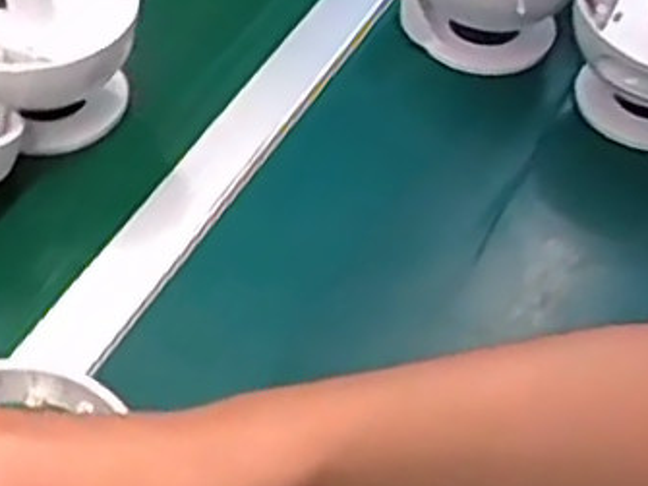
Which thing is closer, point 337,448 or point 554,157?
point 337,448

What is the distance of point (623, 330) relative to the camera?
46.9 cm

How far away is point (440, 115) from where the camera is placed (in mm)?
735

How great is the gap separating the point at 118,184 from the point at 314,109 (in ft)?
0.423

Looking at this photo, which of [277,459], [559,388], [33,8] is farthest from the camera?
[33,8]

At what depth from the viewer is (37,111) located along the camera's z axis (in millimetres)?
677

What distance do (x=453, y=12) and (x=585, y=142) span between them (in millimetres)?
116

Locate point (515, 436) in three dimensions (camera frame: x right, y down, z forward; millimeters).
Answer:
(74, 75, 443)

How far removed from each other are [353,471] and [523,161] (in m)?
0.351

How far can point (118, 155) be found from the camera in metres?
0.702

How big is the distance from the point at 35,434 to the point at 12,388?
0.127 metres

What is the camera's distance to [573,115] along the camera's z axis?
72.2 centimetres

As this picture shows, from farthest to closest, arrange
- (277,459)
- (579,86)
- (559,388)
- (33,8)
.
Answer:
1. (579,86)
2. (33,8)
3. (559,388)
4. (277,459)

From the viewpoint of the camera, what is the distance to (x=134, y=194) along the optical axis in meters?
0.714

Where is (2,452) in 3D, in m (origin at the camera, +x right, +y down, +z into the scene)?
(-0.101, 0.066, 0.363)

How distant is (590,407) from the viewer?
45.1 cm

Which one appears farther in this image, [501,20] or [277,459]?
[501,20]

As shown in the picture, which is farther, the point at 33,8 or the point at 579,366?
the point at 33,8

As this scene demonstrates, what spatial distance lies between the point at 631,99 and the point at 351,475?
0.355m

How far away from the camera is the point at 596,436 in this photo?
45.6 cm

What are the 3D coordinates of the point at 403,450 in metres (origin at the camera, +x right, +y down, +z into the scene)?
(0.029, 0.076, 0.420)

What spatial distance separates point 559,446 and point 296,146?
11.75 inches

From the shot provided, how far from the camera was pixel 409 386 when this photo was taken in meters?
0.427
